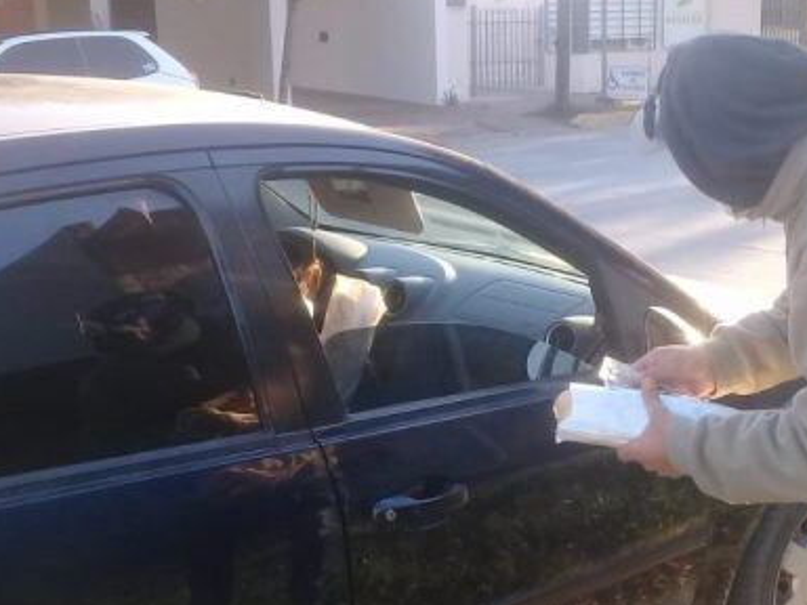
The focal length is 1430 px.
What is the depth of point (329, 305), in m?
3.08
